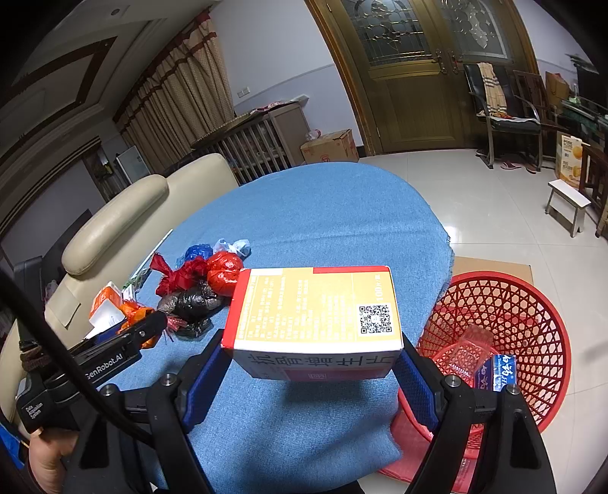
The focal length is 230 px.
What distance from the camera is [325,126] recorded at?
2.268 m

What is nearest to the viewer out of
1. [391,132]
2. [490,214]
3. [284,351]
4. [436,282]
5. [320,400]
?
[284,351]

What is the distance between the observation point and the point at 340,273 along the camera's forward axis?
11.4 centimetres

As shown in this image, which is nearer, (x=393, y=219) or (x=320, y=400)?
(x=320, y=400)

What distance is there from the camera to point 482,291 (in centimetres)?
26.0

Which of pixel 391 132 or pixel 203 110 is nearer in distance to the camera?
pixel 391 132

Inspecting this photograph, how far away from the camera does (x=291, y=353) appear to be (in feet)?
0.305

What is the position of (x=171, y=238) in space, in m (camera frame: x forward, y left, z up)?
(0.716, 0.478, 0.102)

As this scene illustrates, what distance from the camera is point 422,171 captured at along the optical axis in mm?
1723

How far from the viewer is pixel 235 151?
2.106m

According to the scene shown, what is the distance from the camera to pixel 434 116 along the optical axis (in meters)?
1.772

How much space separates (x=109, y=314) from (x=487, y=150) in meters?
2.930

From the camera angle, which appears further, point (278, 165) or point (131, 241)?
point (278, 165)

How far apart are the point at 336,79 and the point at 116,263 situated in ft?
8.067

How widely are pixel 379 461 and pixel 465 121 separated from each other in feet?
9.009

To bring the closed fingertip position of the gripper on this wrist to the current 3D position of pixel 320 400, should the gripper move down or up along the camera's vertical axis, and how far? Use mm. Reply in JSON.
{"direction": "down", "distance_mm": 81}

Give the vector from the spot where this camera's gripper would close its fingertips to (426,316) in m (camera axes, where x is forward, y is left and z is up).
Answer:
(0.079, -0.118, -0.012)

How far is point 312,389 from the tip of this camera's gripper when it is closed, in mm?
99

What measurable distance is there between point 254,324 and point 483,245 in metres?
1.274

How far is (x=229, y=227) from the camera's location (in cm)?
54.7

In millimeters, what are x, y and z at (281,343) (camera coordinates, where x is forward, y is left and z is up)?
(95, 11, -32)

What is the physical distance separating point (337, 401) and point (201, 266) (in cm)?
25.2

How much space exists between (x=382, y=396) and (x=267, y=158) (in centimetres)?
228.7

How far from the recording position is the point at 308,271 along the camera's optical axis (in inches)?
4.57

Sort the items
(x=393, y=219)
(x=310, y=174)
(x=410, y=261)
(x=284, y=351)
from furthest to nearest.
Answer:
1. (x=310, y=174)
2. (x=393, y=219)
3. (x=410, y=261)
4. (x=284, y=351)

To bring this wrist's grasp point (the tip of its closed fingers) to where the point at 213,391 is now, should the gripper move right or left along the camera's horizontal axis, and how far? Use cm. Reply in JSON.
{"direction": "left", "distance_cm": 4.0}

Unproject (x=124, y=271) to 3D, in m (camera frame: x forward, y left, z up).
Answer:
(0.649, 0.655, -0.013)
